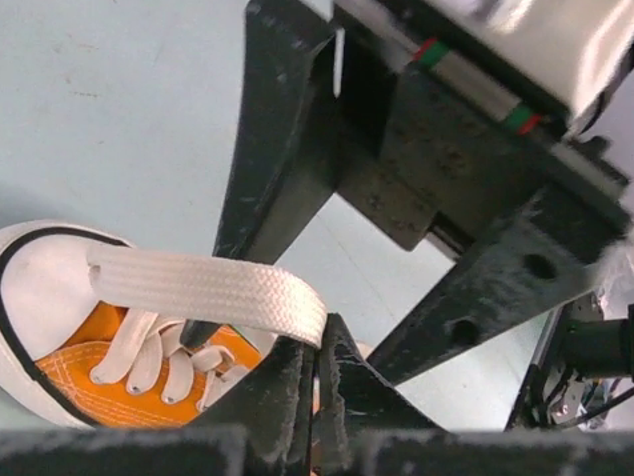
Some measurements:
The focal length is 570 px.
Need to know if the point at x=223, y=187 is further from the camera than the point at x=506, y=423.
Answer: no
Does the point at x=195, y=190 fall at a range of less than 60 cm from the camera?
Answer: yes
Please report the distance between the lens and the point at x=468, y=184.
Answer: approx. 14.2 cm
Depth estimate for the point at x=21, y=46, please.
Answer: approx. 29.5 cm
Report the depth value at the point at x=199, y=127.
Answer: approx. 36.0 cm
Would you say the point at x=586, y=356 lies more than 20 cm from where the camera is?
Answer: yes
